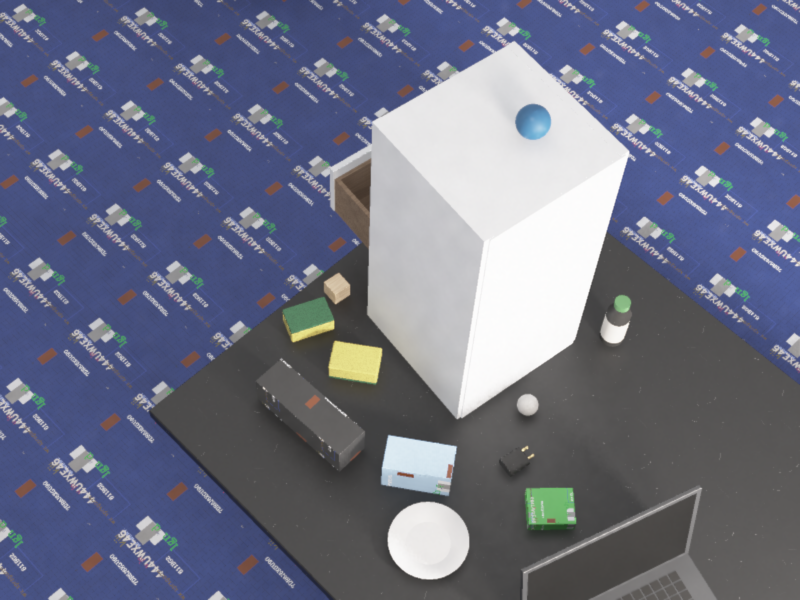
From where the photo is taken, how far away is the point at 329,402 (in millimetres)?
2445

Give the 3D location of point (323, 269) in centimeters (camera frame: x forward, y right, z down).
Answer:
(349.0, -19.9, -8.0)

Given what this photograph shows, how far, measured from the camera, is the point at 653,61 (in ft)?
12.81

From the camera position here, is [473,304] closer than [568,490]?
Yes

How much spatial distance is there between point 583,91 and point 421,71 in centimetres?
46.8

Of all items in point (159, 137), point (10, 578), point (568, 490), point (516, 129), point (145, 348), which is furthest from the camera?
point (159, 137)

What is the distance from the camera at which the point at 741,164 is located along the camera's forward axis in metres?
3.72

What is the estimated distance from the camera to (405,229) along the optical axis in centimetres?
224.1

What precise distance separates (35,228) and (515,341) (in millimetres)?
1643

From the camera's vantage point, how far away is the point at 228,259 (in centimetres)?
349.7

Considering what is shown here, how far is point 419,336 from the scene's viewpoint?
96.54 inches

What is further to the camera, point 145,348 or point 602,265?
point 145,348

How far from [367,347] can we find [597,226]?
53.8 cm

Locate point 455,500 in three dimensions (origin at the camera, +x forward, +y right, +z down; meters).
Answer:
(2.431, 0.101, 0.364)

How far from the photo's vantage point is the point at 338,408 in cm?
244.0

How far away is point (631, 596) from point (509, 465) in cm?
31.7

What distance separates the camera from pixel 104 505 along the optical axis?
3.13 m
